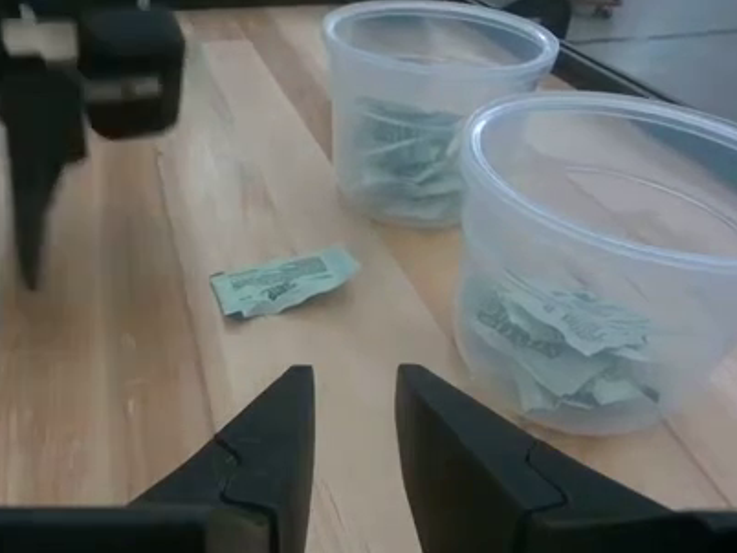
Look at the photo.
Along its longest axis, how long is the small crinkly green-and-white packet located at 263,290, in cm? Answer: 6.5
depth from camera for the small crinkly green-and-white packet located at 263,290
Measure in cm. Answer: 26.0
